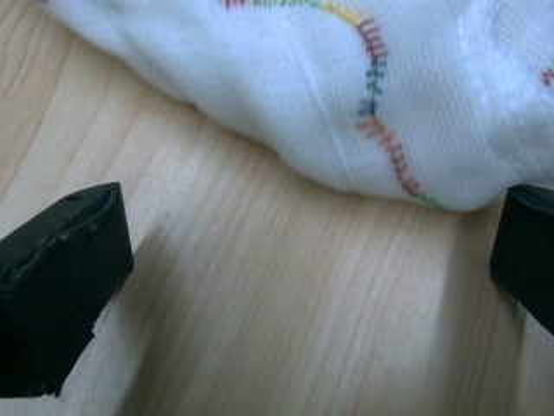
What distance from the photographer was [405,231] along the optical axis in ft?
0.327

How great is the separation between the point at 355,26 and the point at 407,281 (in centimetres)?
6.2

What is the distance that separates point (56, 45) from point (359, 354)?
133mm

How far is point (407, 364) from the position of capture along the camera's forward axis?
0.087 meters

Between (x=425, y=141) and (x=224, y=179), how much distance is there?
0.054 m

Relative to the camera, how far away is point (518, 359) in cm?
8.7

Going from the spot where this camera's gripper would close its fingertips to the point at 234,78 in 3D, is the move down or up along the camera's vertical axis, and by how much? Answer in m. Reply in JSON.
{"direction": "up", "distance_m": 0.033}

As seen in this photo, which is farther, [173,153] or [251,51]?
[173,153]

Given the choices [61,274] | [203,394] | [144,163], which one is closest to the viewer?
[61,274]

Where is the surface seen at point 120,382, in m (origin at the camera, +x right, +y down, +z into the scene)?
(-0.036, 0.040, 0.087)

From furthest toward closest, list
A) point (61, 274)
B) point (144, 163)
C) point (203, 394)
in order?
point (144, 163) > point (203, 394) > point (61, 274)

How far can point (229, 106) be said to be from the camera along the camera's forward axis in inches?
3.88

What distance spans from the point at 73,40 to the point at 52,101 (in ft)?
0.081

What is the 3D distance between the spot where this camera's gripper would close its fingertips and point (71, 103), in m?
0.083

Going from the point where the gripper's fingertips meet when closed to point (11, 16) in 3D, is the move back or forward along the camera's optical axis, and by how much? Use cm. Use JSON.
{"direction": "forward", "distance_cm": 1.9}

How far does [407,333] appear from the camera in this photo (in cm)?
9.0

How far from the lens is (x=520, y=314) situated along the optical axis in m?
0.091

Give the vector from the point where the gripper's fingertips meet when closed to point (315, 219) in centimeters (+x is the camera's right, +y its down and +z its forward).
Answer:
(-0.2, 0.1, -1.0)

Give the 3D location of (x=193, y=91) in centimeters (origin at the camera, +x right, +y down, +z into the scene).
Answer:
(-2.2, -3.1, 10.1)

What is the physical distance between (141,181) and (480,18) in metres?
0.090

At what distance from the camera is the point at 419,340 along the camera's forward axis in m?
0.089

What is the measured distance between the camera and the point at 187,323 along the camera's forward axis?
91 millimetres

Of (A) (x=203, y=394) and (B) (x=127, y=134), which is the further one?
(B) (x=127, y=134)

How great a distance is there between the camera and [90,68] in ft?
0.399

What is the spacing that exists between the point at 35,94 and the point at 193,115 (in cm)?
5.1

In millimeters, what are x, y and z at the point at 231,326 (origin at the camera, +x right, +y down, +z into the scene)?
(-11, 29, 91)
